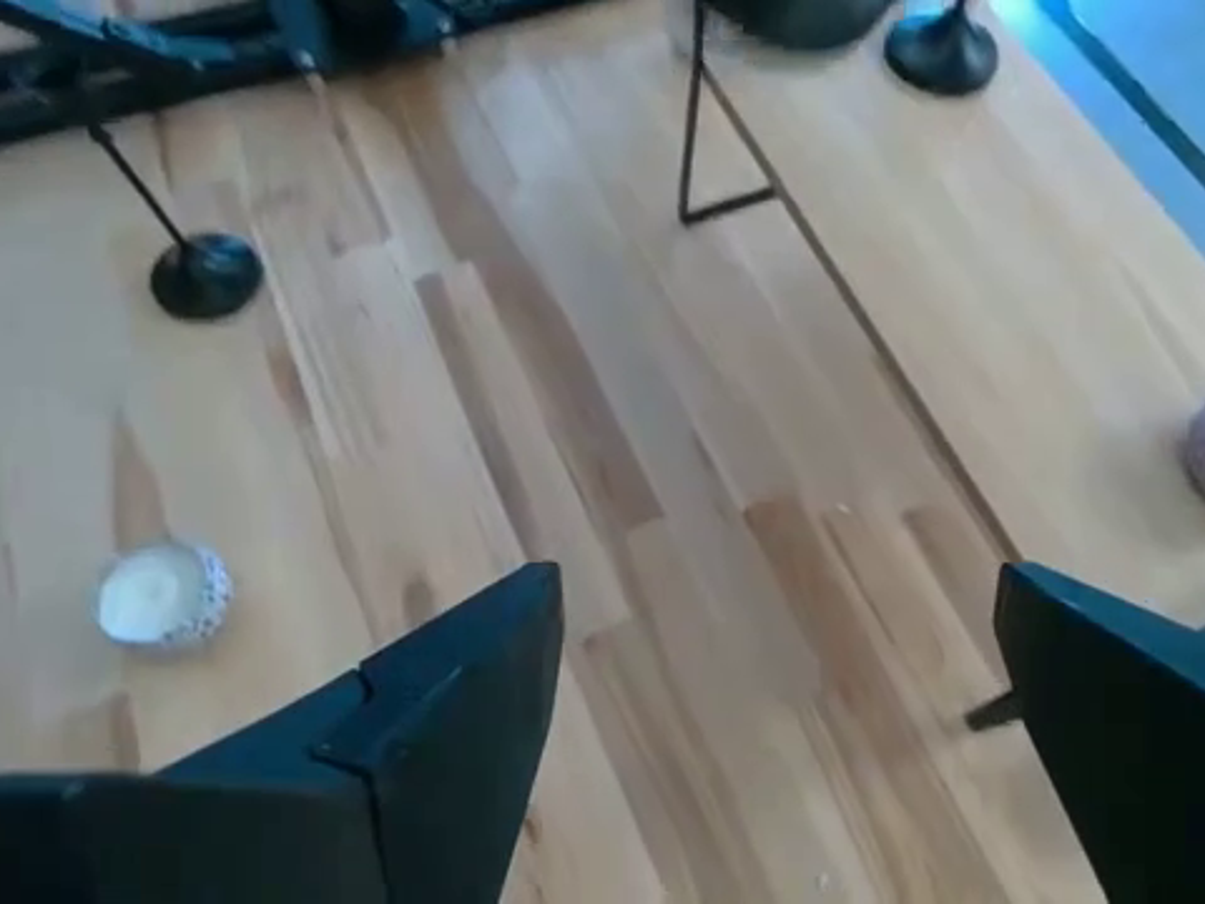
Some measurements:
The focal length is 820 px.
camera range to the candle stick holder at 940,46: 47.6cm
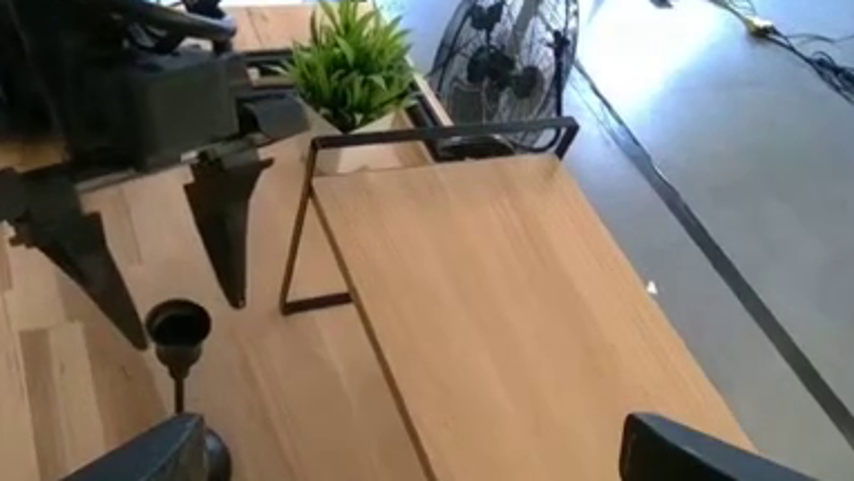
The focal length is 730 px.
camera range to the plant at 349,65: 60.3cm
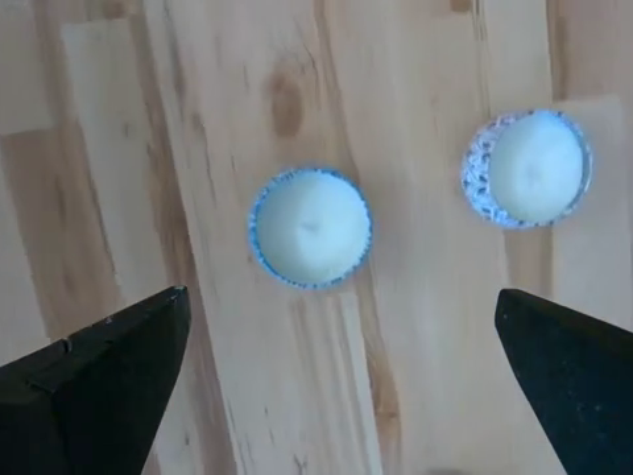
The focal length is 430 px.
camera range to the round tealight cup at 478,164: 22.0cm
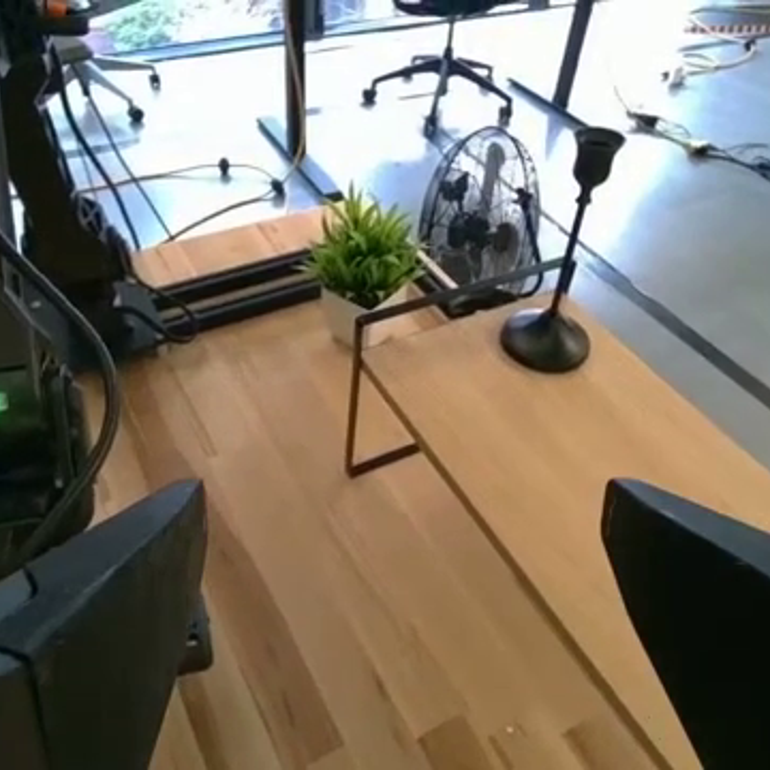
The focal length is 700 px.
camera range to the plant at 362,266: 66.8cm
